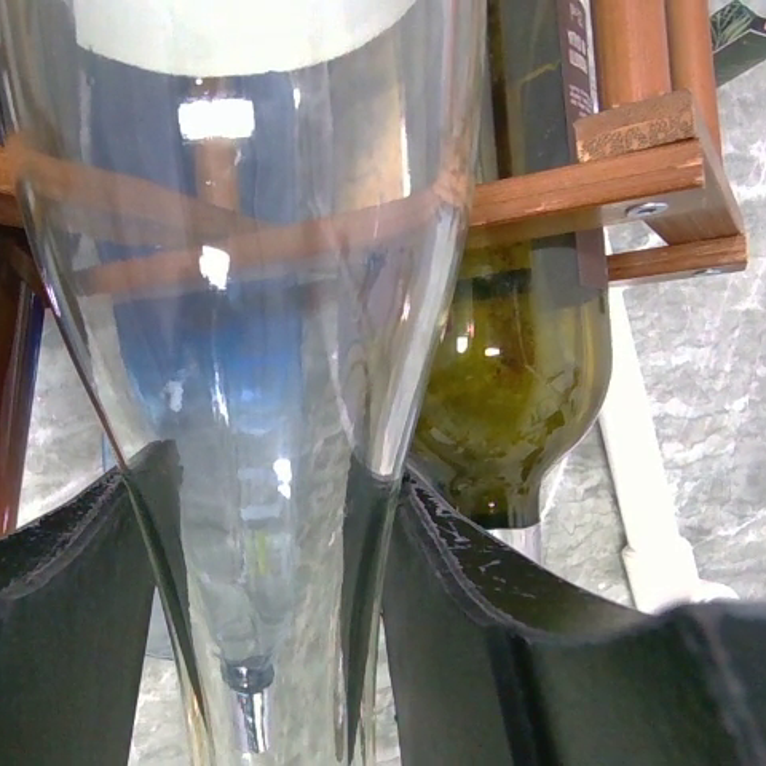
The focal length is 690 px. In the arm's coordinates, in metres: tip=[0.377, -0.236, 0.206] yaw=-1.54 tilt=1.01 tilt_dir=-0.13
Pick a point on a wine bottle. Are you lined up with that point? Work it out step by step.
Wine bottle: at (521, 351)
Where the gripper would land if lowered vertically: (273, 468)
Gap right in the image ≈ 0.071 m
Gap up in the image ≈ 0.031 m
Image right, in the arm's axes = (cos(yaw), sin(yaw)) = (cos(-1.54), sin(-1.54)) = (0.031, -1.000)
Image up, in the arm's axes = (-sin(yaw), cos(yaw)) = (1.000, 0.031)
Move = gap right × image right + gap up × image up = 0.071 × (0.031, -1.000) + 0.031 × (1.000, 0.031) = (0.033, -0.070) m
Goal = tip + move = (0.377, -0.236) + (0.033, -0.070) = (0.410, -0.306) m
Length of the move = √(0.033² + (-0.070)²) = 0.077 m
Lined up (within 0.02 m)? 0.077 ≥ 0.02, so no
